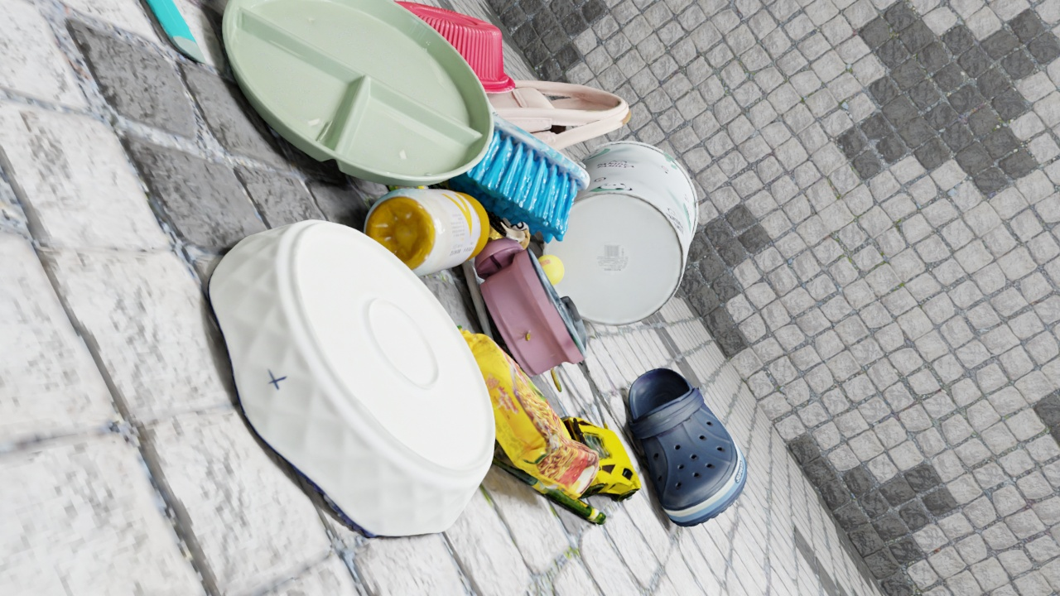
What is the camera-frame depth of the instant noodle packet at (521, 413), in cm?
56.1
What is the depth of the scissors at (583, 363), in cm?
80.3
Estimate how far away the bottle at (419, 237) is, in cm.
64.4
